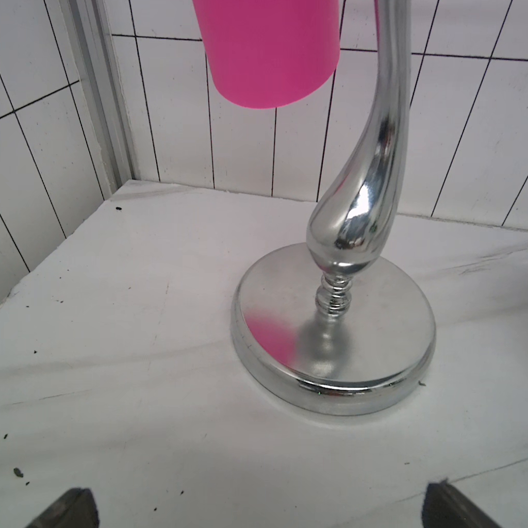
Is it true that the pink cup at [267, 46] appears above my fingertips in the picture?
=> Yes.
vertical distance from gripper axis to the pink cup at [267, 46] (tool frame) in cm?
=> Go 11.8 cm up.
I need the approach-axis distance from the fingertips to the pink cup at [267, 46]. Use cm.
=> About 15.1 cm, forward only.
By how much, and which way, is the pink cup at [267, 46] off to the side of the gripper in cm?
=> 0.9 cm to the right to line up with the pink cup at [267, 46].
